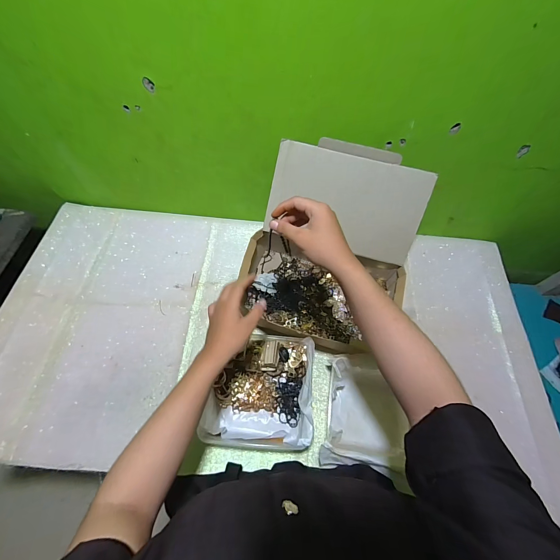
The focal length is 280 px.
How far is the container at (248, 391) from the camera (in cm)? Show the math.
Edge pixels: (256, 330), (256, 448)
True size ≈ 23.2 cm
Size in the image = 448 - 330 = 118 px
Depth = focal length × true size / size in the image = 280 × 23.2 / 118 = 55.1 cm
